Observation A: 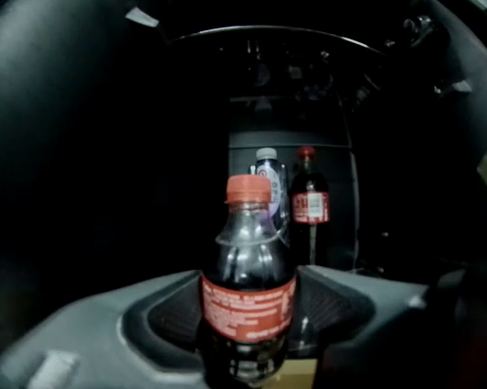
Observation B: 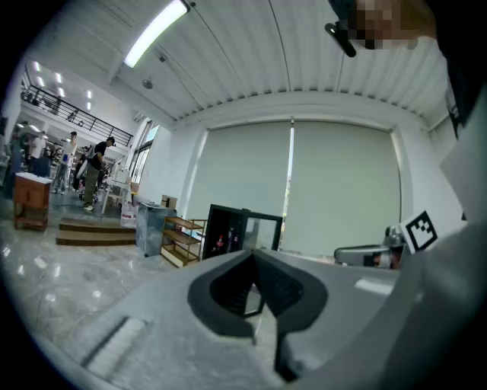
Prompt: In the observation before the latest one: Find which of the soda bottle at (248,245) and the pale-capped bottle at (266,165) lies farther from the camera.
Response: The pale-capped bottle.

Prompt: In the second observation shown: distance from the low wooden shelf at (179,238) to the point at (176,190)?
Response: 93.8 cm.

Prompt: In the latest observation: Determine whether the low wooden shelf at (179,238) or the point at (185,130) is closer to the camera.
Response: The low wooden shelf at (179,238).

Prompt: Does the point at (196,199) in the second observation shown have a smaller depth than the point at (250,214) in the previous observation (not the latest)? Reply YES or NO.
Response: NO.

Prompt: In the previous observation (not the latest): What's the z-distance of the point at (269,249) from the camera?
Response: 7.2 cm.

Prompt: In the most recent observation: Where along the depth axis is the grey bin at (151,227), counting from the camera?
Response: 139.2 cm.

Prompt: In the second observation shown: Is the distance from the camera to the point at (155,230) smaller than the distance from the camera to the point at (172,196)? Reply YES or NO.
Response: YES.

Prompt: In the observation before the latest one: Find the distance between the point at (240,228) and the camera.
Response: 8.0 cm.

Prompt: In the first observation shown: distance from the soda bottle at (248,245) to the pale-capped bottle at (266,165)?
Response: 15.4 cm.

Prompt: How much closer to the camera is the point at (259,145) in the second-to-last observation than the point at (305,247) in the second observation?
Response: 98.0 cm.

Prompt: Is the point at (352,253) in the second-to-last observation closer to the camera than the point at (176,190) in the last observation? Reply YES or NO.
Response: YES.

